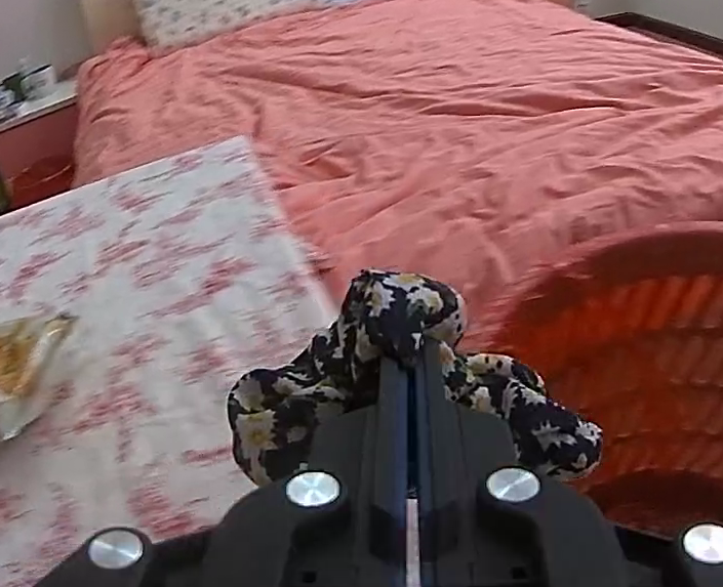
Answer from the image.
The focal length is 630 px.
[INFO] the spot at (x=410, y=78) observed depth (meters): 1.41
[INFO] the spot at (x=643, y=425) depth from viewpoint (meters): 0.42
[INFO] the spot at (x=387, y=70) depth (from camera) (meters): 1.49
[INFO] dist the spot at (x=163, y=31) to the spot at (x=410, y=78) (meters): 1.08
[INFO] the spot at (x=390, y=123) distance from lens (meters): 1.20
[INFO] Distance (the spot at (x=643, y=425), the spot at (x=387, y=70)) (meters): 1.26
[INFO] camera-to-spot at (x=163, y=31) distance (meters): 1.99
